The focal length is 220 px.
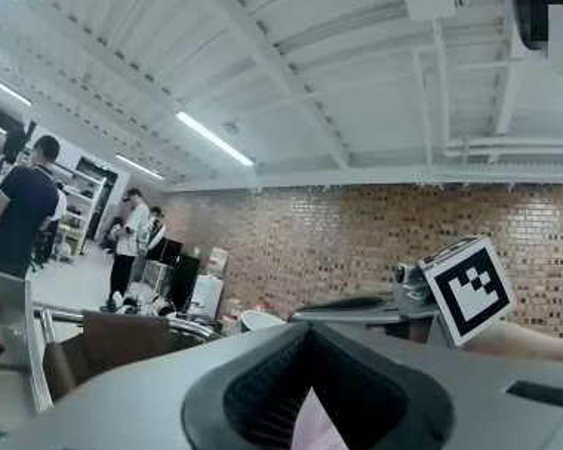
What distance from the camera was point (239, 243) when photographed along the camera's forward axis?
11.446ft

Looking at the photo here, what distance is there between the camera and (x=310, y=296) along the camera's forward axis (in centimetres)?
251.8

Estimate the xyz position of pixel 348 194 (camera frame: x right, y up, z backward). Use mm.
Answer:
(816, 368, -2612)

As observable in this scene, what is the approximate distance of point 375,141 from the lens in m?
2.343

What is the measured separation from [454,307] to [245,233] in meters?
3.417

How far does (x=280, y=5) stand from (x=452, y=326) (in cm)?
192.0

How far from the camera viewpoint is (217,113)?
2678 mm

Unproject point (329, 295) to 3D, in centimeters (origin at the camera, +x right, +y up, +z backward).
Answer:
(51.5, -78.4, -238.0)

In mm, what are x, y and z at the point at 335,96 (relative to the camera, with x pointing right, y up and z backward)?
(494, 1233, -1897)

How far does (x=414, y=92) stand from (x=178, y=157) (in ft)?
14.135

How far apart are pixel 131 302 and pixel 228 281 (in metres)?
1.391

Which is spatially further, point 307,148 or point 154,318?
point 307,148

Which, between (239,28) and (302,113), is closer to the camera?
(239,28)

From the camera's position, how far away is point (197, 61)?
6.127ft

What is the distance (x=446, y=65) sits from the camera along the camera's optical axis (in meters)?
0.968

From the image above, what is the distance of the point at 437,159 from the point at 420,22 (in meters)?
1.548

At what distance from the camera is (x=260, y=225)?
3.342 m

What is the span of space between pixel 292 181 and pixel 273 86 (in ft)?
4.754

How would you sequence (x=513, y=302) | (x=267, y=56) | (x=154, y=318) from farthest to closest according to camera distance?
(x=267, y=56), (x=154, y=318), (x=513, y=302)

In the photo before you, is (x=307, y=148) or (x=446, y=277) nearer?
(x=446, y=277)

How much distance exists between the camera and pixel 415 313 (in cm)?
15.3

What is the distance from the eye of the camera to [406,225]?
208.1cm

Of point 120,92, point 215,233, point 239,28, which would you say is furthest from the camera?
point 215,233
